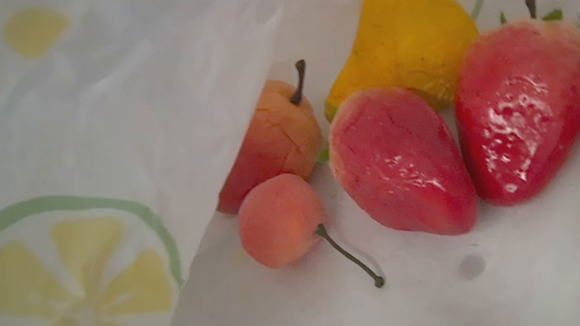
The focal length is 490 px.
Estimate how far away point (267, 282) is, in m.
0.224
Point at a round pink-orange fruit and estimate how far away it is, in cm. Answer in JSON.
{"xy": [279, 221], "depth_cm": 21.0}
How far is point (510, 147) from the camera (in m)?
0.191
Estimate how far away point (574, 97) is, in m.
0.189
